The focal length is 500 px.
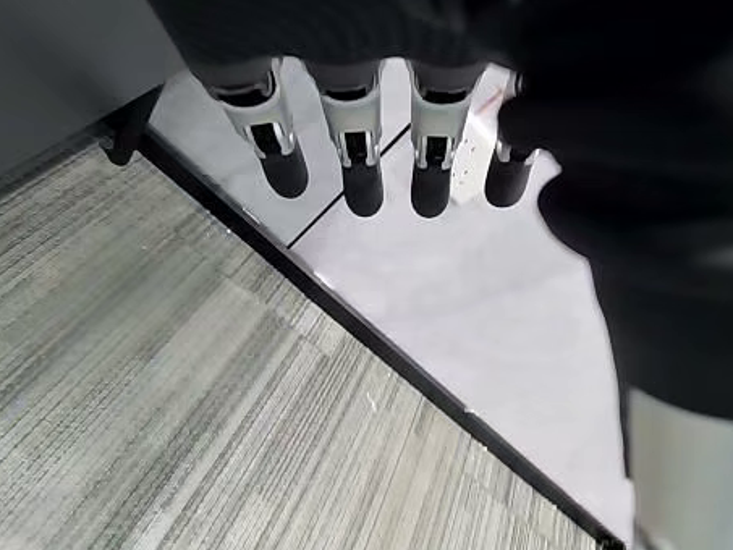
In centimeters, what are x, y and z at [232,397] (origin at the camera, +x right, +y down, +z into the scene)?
(-17.4, 16.0, 66.8)

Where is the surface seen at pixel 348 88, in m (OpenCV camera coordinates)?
(-0.004, -0.046, 0.124)

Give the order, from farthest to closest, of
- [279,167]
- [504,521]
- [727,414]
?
[504,521] → [279,167] → [727,414]

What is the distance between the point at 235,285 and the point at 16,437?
0.30m

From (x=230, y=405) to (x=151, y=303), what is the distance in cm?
16.4

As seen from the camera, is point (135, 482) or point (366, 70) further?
point (135, 482)

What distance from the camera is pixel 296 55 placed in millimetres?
80

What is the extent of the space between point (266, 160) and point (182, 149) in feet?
2.05

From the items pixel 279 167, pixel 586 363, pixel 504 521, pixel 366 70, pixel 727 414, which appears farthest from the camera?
pixel 504 521

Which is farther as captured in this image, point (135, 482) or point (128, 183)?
point (128, 183)

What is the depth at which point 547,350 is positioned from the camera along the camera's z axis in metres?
0.69

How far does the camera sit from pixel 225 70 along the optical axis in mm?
94

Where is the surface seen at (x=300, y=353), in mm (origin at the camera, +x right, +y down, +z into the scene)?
(-98, 117, 753)

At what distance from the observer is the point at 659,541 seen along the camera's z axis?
0.259 ft

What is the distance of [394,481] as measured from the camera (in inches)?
29.81

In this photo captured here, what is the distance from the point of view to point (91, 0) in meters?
0.28

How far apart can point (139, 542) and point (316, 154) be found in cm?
47.7

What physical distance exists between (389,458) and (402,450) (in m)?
0.03

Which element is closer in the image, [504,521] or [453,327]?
[453,327]

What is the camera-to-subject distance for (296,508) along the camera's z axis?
65.7cm

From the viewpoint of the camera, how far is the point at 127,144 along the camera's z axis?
2.273ft

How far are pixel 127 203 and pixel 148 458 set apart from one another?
33.1 cm

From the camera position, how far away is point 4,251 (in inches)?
23.29
